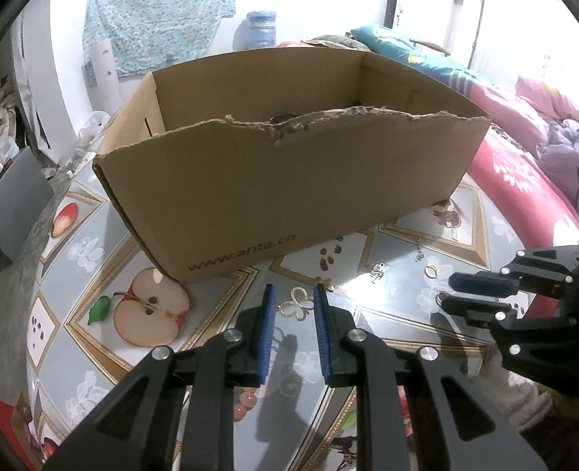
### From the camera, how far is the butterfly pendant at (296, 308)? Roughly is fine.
About 0.16 m.

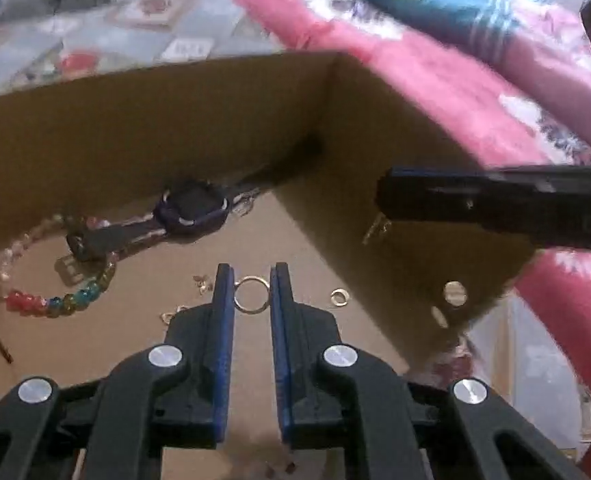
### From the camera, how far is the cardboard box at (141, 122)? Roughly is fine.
About 0.26 m.

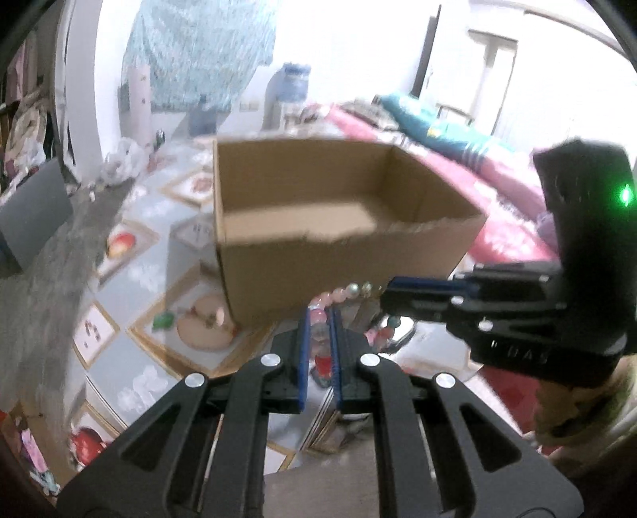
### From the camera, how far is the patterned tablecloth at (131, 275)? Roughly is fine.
About 0.24 m.

